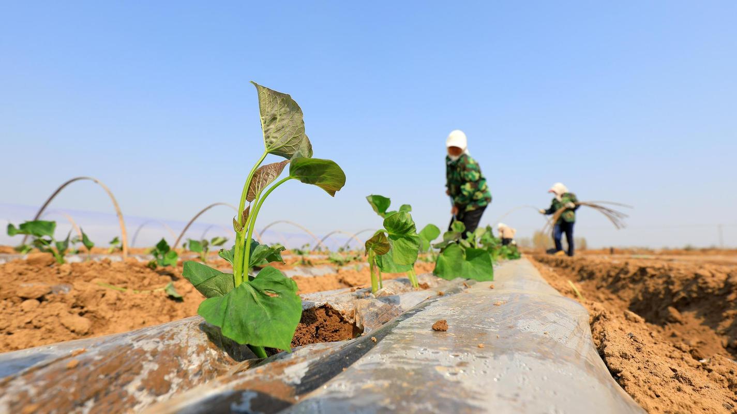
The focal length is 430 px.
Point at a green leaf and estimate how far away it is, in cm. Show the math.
Location: (257, 311)
Opposite edges: (202, 316), (301, 306)
Span in pixels = √((301 - 202)² + (316 - 306)²) = 100 px
Physical span ≈ 7.3 cm
Depth = focal length × physical span / span in pixels = 430 × 7.3 / 100 = 31.4 cm
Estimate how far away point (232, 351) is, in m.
0.343
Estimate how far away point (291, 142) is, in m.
0.385
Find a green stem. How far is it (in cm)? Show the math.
Location: (240, 221)
Opposite edges: (236, 285), (264, 152)
Span in pixels = √((264 - 236)² + (285 - 152)²) = 136 px
Physical span ≈ 11.5 cm
Depth = focal length × physical span / span in pixels = 430 × 11.5 / 136 = 36.4 cm
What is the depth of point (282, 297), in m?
0.319
